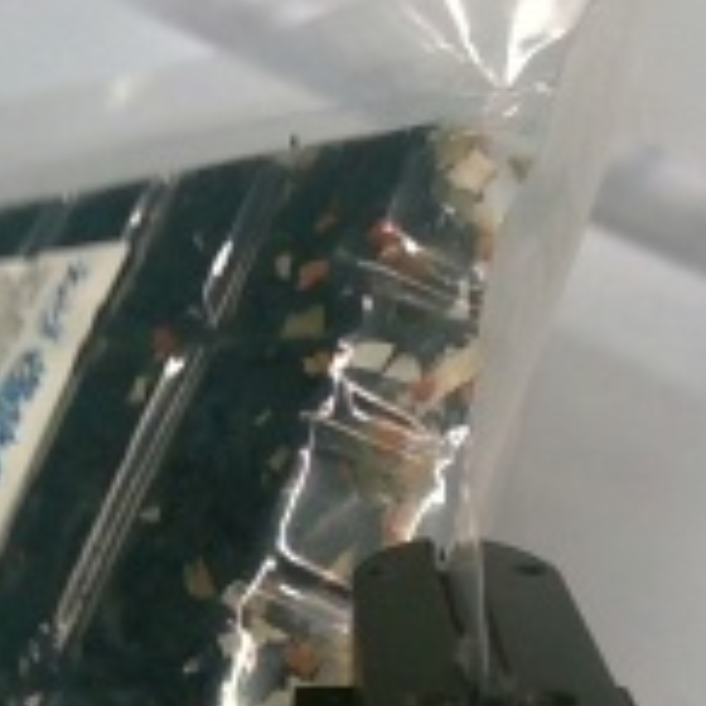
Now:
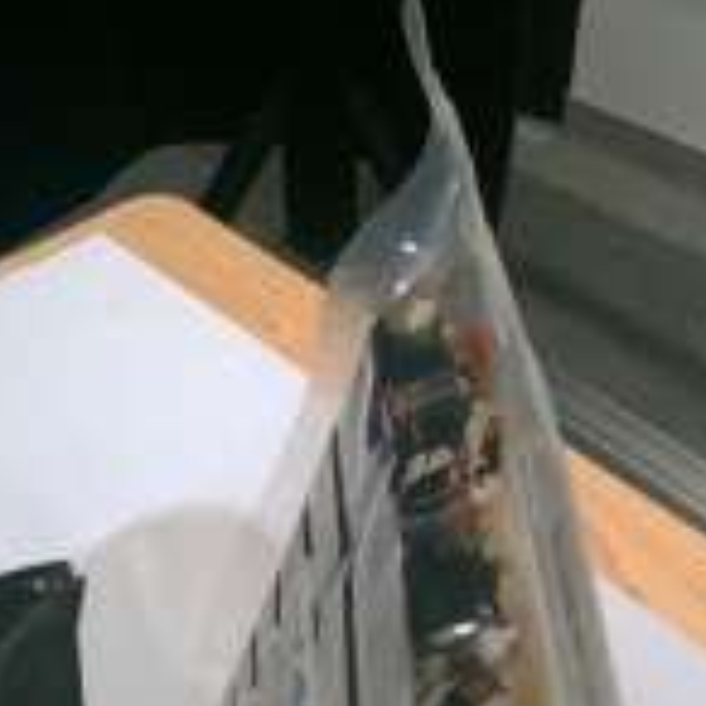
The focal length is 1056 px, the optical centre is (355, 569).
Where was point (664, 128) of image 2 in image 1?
out of view
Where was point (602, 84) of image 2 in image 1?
out of view
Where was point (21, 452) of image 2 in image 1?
out of view
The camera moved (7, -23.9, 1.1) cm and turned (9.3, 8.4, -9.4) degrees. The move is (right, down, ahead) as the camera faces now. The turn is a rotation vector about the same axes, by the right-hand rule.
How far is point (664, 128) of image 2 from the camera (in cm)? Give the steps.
In image 1: out of view, so can't triangulate
Estimated depth: about 171.1 cm
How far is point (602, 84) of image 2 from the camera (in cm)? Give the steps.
In image 1: out of view, so can't triangulate
Estimated depth: about 175.0 cm
